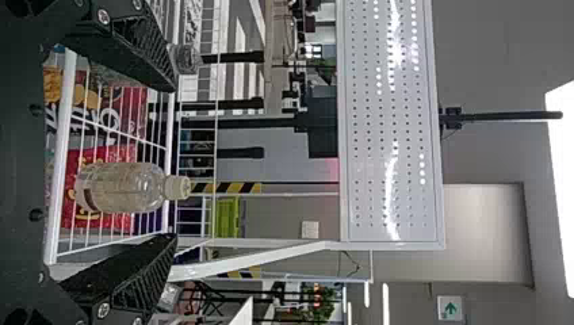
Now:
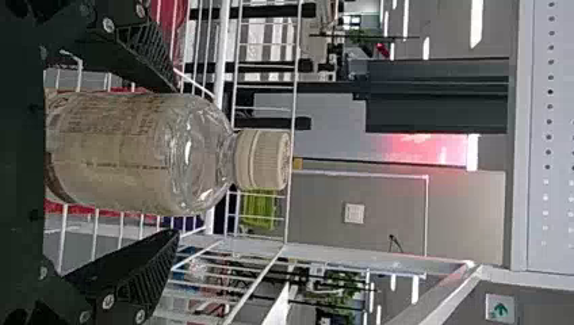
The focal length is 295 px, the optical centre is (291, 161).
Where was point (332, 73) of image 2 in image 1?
[296, 100]
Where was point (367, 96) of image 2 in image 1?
[306, 129]
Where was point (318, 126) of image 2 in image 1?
[271, 154]
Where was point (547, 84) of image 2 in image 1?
[354, 136]
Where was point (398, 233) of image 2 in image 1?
hidden
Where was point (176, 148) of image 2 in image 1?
[140, 184]
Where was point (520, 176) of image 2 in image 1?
[343, 188]
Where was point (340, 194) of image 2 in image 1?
[297, 212]
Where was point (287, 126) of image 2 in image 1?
[244, 156]
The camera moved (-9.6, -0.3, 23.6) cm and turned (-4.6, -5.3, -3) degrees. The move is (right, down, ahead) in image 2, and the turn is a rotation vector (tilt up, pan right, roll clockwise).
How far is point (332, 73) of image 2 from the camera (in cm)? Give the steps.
Match in image 1: (296, 100)
Lens distortion: small
With the camera's turn undone = (296, 100) rotated by (4.6, 5.3, 3) degrees = (328, 75)
Parallax in x = 328 - 332 = -4 px, too small to triangulate
Depth ≈ 848.6 cm
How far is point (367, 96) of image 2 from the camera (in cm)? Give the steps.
Match in image 1: (306, 129)
Lens distortion: small
With the camera's turn undone = (306, 129) rotated by (4.6, 5.3, 3) degrees = (336, 106)
Parallax in x = 336 - 367 = -31 px
Pixels from centre = 336 - 291 = 45 px
Depth = (focal length × move right - pixels from centre × move ahead) / parallax = (295 × (-9.6) - 45 × 23.6) / (-31) = (-2832 - 1062) / (-31) = -3894 / (-31) = 125.6 cm
